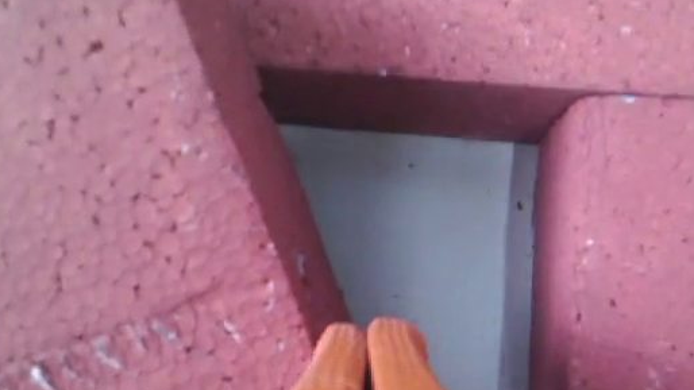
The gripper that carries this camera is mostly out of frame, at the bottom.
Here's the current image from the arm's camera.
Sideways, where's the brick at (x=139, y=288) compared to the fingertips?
0.041 metres to the left
